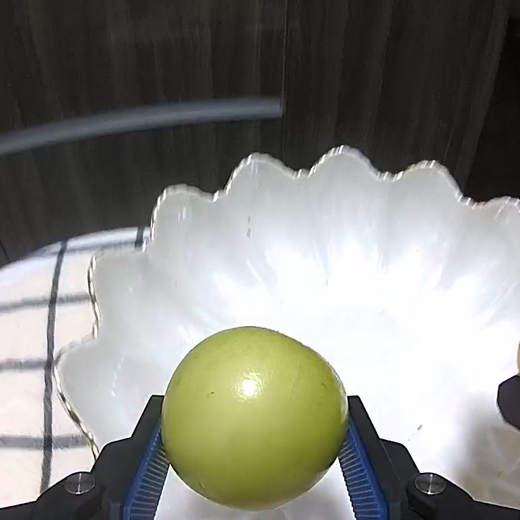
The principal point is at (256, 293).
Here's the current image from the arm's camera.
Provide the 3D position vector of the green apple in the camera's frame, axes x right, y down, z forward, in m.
(0.000, 0.024, 0.088)

